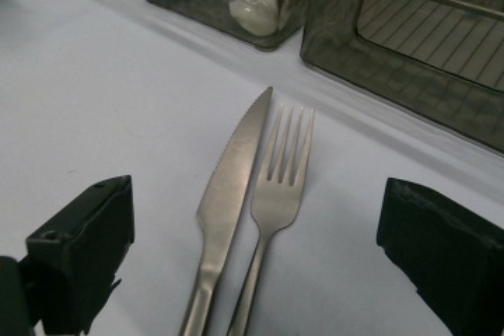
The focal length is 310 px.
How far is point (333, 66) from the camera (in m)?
0.194
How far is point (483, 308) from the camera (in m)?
0.062
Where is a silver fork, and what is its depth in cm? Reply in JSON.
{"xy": [280, 184], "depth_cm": 15.8}
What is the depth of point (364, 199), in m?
0.151
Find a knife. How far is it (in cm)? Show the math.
Pixel: (220, 207)
Endpoints: (201, 204), (239, 214)
Size in the image = sqrt((239 - 201)^2 + (214 - 204)^2) = 39 px
True size ≈ 2.0 cm
Distance = focal length * true size / size in the image = 310 * 2.0 / 39 = 15.9 cm
